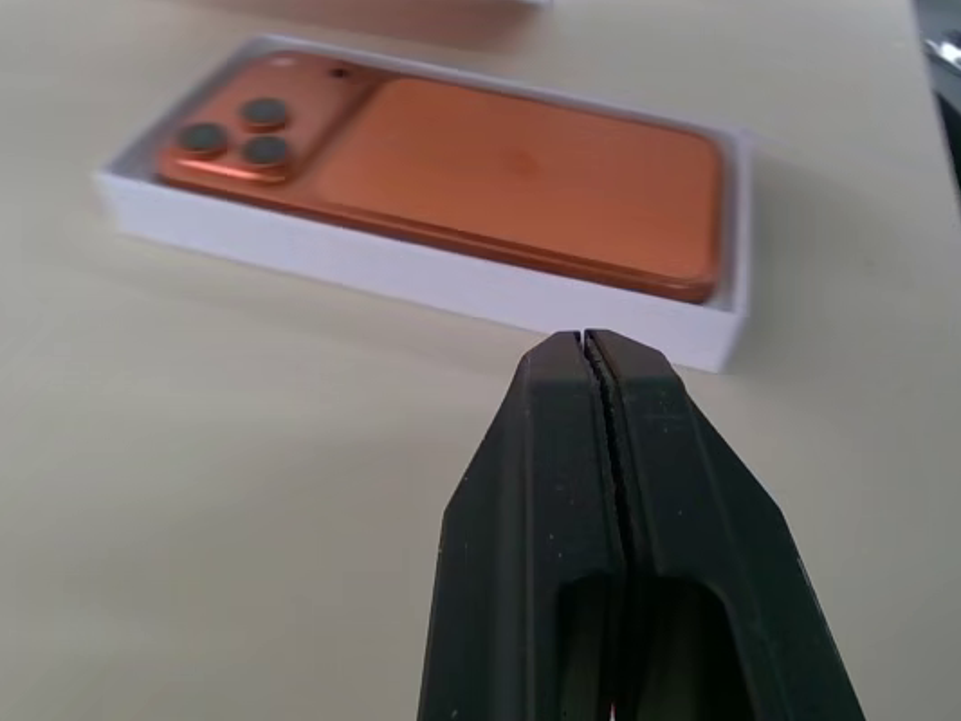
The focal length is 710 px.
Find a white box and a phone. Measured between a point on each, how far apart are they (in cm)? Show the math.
White box: at (698, 334), depth: about 17.4 cm
Phone: at (505, 179), depth: about 19.3 cm
Gap in the image plane: about 6.3 cm
Depth gap = 19.3 - 17.4 = 1.9 cm
Distance = sqrt(gap in the image plane^2 + depth gap^2) = sqrt(6.3^2 + 1.9^2) = 6.6 cm
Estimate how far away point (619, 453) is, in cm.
6.7
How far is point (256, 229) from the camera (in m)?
0.186
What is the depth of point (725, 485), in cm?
6.5
